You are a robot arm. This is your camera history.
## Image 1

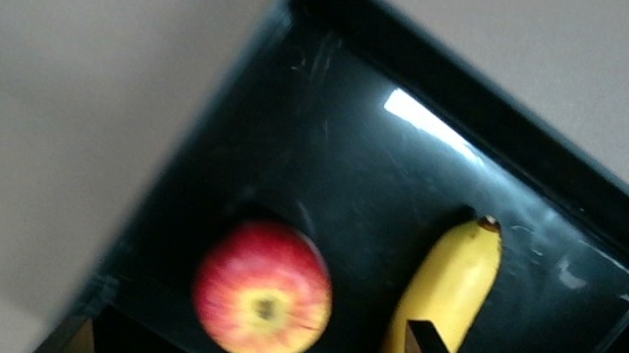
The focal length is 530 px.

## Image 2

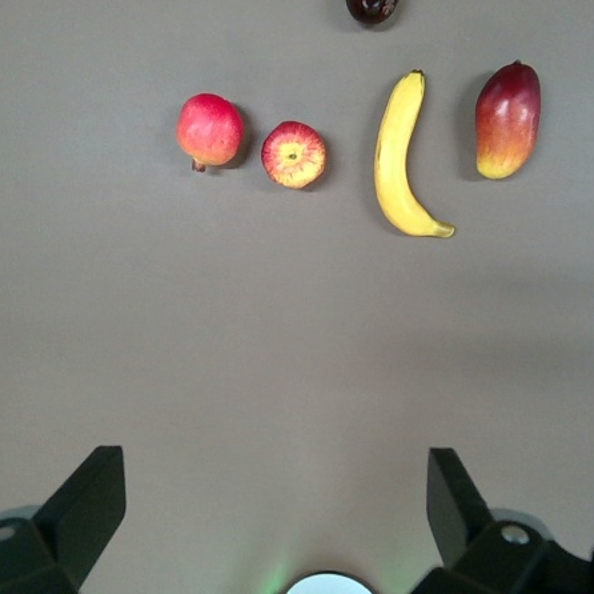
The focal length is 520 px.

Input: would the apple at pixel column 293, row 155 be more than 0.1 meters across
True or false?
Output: false
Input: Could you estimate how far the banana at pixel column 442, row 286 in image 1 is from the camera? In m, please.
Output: 0.306 meters
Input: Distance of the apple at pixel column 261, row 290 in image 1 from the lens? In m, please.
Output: 0.267 meters
